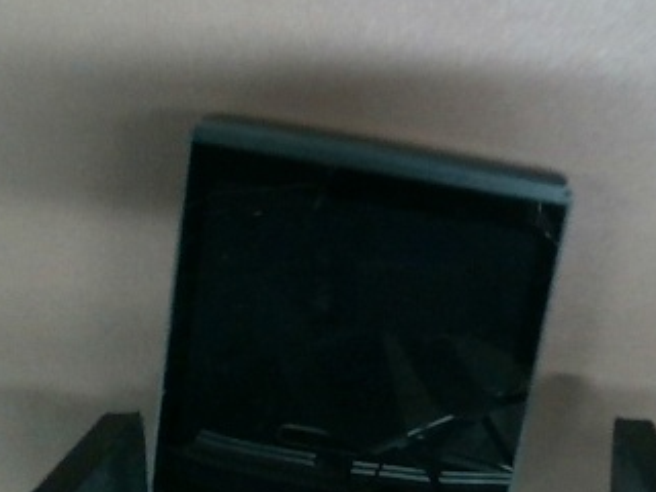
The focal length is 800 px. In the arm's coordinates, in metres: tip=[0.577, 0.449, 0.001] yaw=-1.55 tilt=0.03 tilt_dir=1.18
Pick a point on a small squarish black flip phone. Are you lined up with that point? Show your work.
Small squarish black flip phone: at (359, 349)
Going straight down, the gripper lands at: (385, 435)
Error right in the picture ≈ -0.004 m
Error up in the picture ≈ 0.023 m
Picture right, in the arm's axes = (cos(yaw), sin(yaw)) = (cos(-1.55), sin(-1.55)) = (0.021, -1.000)
Picture up, in the arm's axes = (-sin(yaw), cos(yaw)) = (1.000, 0.021)
Move = error right · picture right + error up · picture up = -0.004 · (0.021, -1.000) + 0.023 · (1.000, 0.021) = (0.023, 0.004) m
New position = tip + move = (0.577, 0.449) + (0.023, 0.004) = (0.600, 0.453) m
Distance to move = √(0.023² + 0.004²) = 0.023 m
Lined up (within 0.02 m)? 0.023 ≥ 0.02, so no
